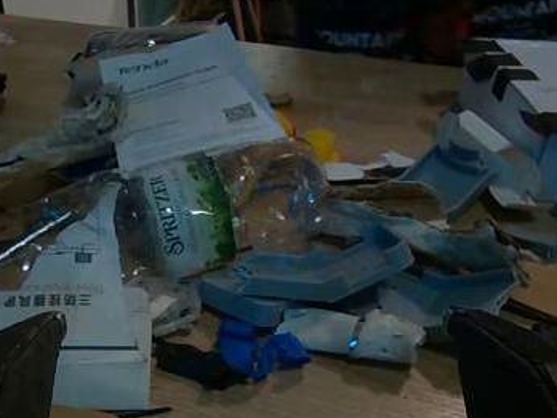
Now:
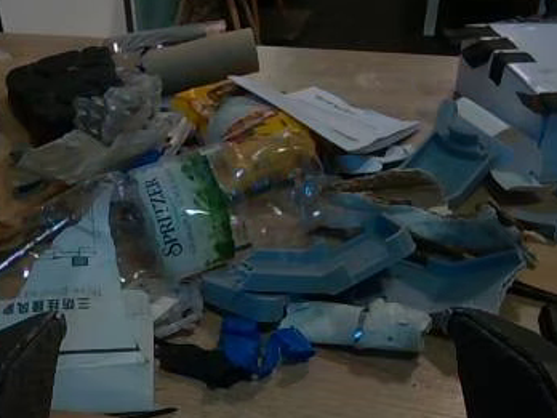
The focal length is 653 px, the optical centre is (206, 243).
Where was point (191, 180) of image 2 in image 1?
[195, 179]
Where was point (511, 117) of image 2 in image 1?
[511, 134]
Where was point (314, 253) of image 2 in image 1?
[313, 260]
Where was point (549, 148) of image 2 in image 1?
[548, 167]
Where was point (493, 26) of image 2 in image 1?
[498, 41]
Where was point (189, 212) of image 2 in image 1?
[192, 211]
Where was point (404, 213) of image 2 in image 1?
[403, 225]
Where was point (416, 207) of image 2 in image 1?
[416, 220]
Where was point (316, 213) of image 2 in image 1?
[317, 220]
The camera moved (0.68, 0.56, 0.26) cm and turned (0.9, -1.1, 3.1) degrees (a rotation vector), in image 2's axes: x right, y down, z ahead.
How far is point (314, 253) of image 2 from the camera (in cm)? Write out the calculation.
In image 1: (313, 260)
Lens distortion: small
Corrected for the turn = (313, 260) rotated by (-0.9, 1.1, -3.1) degrees = (327, 264)
Shift in x = 327 - 314 = 13 px
Pixels from centre = 327 - 206 = 121 px
Depth = (focal length · move right - pixels from centre · move ahead) / shift = (653 · 0.68 - 121 · 0.26) / 13 = (444.04 - 31.46) / 13 = 412.58 / 13 = 31.7 cm
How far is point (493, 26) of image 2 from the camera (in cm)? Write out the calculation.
In image 1: (498, 41)
Lens distortion: small
Corrected for the turn = (498, 41) rotated by (-0.9, 1.1, -3.1) degrees = (501, 35)
Shift in y = 35 - 26 = 9 px, too small to triangulate
Estimated depth ≈ 49.7 cm
